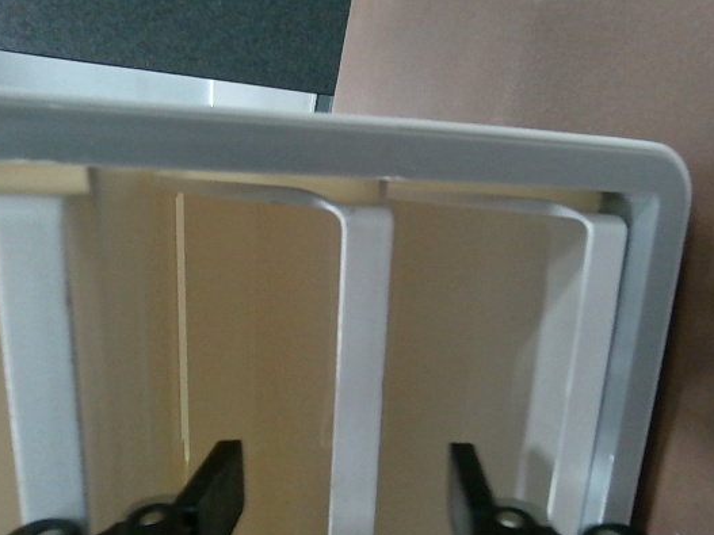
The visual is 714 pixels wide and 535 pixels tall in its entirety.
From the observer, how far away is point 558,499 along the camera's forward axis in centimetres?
14.9

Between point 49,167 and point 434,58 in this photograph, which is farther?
point 434,58

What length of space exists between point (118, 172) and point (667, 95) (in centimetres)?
15.4

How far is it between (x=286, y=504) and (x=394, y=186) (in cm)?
17.6

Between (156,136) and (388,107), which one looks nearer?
(156,136)

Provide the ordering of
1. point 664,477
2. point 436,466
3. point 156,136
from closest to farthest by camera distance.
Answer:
point 156,136 < point 664,477 < point 436,466

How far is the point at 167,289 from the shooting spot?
0.622ft

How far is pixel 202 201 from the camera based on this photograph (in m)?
0.207

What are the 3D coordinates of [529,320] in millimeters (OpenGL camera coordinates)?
(56, -17, -167)

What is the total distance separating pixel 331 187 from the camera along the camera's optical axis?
115 mm

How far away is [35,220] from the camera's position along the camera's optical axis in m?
0.100

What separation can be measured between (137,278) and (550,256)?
119 millimetres

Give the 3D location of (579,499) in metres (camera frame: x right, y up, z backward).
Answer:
(0.065, -0.068, -0.149)

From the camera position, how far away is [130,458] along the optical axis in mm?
142

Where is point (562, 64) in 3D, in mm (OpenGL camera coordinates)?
(80, 79, -203)

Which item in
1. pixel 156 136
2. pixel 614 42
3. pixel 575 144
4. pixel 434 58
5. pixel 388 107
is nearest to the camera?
pixel 156 136

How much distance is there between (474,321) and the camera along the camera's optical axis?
0.640 feet

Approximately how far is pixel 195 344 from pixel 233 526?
9.1 cm

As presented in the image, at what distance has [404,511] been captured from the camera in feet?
0.787

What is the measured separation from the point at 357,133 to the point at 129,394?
92 millimetres

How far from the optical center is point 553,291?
0.154 meters

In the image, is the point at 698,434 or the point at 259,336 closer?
the point at 698,434

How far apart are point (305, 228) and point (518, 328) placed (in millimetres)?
92
